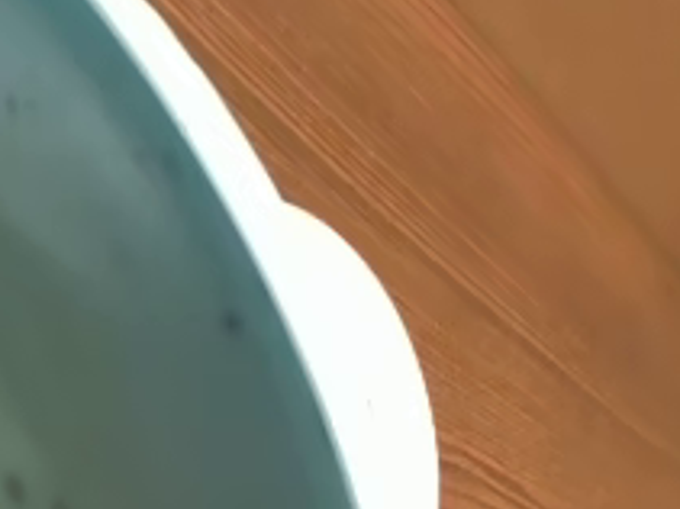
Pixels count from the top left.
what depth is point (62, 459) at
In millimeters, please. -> 122 millimeters
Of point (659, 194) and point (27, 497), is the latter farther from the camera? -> no
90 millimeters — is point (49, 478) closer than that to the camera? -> no
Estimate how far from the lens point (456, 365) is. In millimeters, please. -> 520 millimeters
